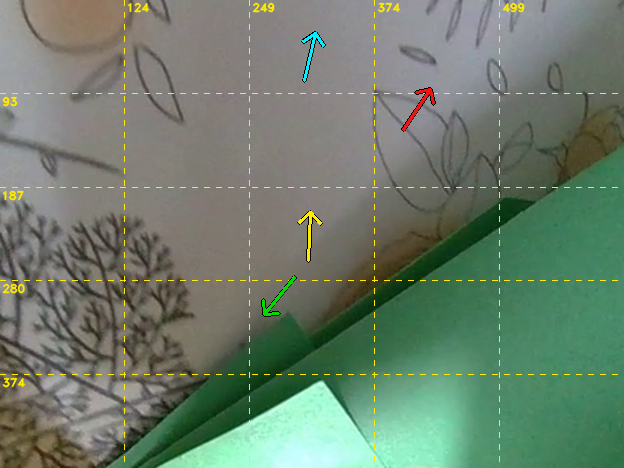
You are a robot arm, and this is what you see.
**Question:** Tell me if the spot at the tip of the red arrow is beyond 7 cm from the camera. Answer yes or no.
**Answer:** Yes

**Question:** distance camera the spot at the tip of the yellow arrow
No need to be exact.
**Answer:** 10 cm.

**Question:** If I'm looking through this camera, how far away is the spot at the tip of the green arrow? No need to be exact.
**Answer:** 10 cm, roughly.

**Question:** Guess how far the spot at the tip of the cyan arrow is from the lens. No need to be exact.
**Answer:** About 9 cm.

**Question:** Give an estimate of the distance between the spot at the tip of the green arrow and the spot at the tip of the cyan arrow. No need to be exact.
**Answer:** Somewhere around 4 cm.

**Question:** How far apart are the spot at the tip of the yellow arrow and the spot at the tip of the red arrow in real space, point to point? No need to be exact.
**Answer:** ~3 cm

